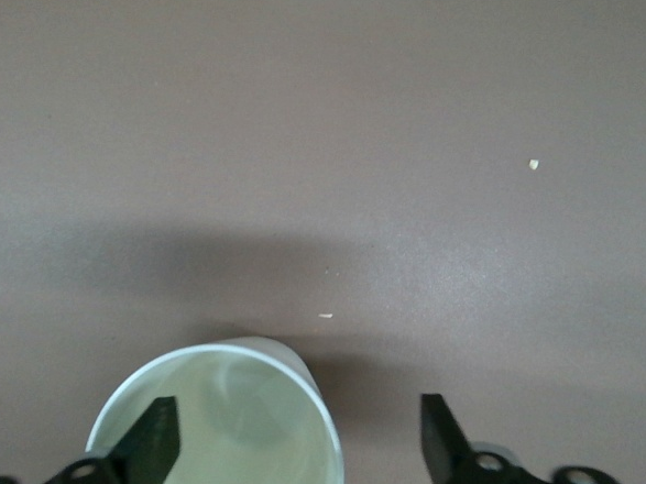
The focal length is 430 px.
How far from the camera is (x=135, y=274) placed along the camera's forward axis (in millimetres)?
206

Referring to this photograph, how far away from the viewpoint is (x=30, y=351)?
204 millimetres

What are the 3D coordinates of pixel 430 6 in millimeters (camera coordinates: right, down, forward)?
(54, -118, 213)

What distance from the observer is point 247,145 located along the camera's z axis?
0.688 ft

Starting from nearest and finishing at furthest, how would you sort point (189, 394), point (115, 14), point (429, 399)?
point (429, 399) → point (189, 394) → point (115, 14)

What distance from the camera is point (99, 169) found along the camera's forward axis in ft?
0.687

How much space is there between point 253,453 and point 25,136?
0.190 metres

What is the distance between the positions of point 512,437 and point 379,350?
0.248ft

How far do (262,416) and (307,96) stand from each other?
157mm

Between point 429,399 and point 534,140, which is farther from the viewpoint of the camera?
point 534,140

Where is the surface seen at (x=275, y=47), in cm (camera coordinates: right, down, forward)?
(-2.3, -9.7, 21.3)

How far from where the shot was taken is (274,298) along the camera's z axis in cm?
20.5

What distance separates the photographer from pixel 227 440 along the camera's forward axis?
19.8 cm

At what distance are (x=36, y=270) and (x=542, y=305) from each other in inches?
9.66

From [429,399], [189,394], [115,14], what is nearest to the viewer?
[429,399]

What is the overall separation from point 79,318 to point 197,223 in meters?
0.073

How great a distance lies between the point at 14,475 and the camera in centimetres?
20.0

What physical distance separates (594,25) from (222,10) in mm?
186

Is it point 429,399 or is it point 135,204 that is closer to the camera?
point 429,399

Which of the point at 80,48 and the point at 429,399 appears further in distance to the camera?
the point at 80,48

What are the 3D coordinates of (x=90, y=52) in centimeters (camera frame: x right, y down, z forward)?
(-11.6, -9.5, 21.3)

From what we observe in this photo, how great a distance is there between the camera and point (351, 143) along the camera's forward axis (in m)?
0.209

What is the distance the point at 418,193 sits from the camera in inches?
8.16
